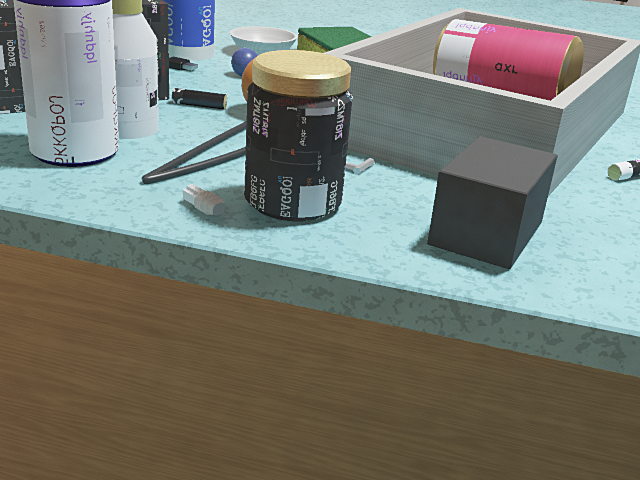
Input: Please determine how far apart the jar at (297, 134) and pixel (318, 46) are. (in cm) Reply in plain English.
Output: 41.9 centimetres or so.
Input: Now determine: the battery at (199, 98) or pixel (440, 210), which is farther from the camera? Reply in plain English.
Output: The battery at (199, 98), by depth.
Input: Distance of pixel (611, 23) from the lens? (in cm) Reply in plain English.
Output: Close to 125.2 centimetres.
